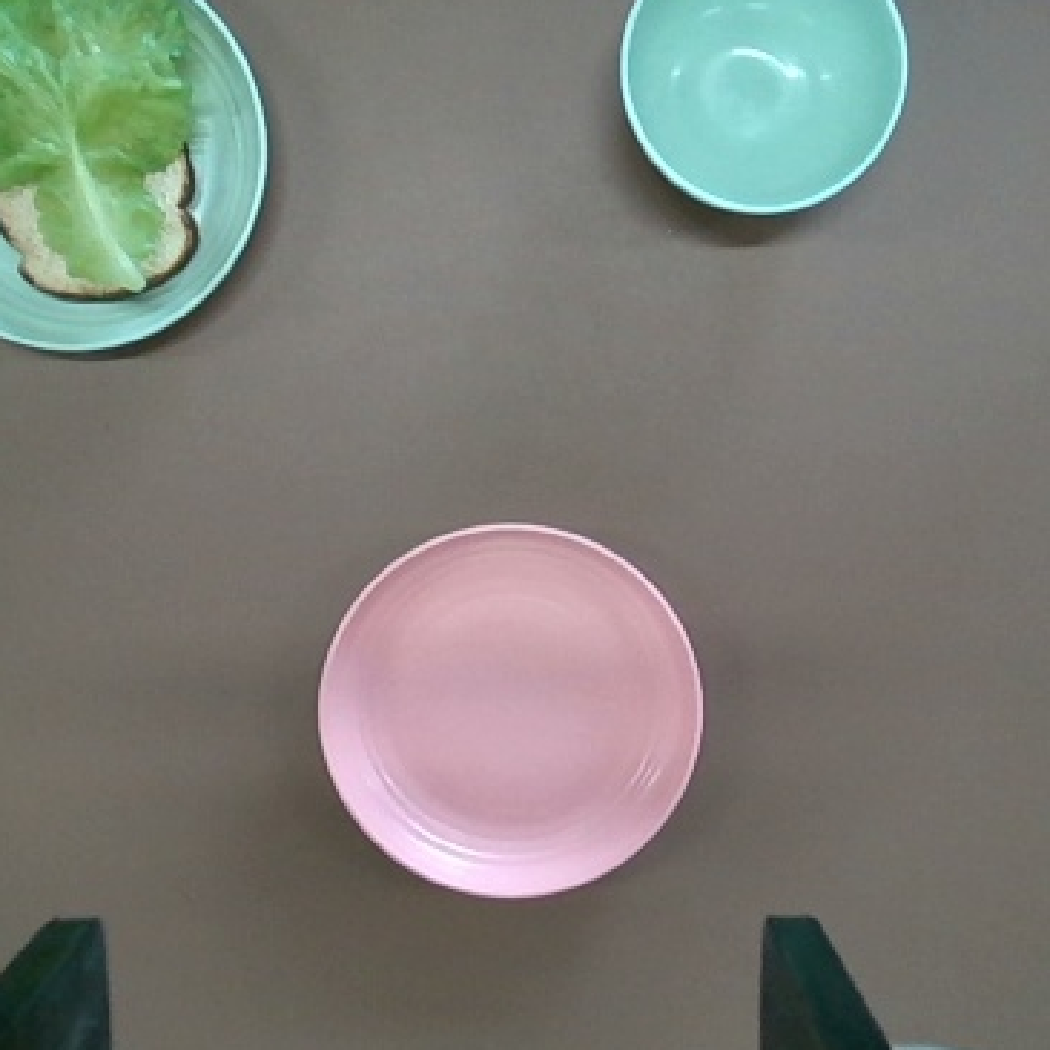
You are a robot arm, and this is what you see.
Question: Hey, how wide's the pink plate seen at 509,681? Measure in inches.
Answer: 7.8 in

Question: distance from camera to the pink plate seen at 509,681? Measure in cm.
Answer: 59.6 cm

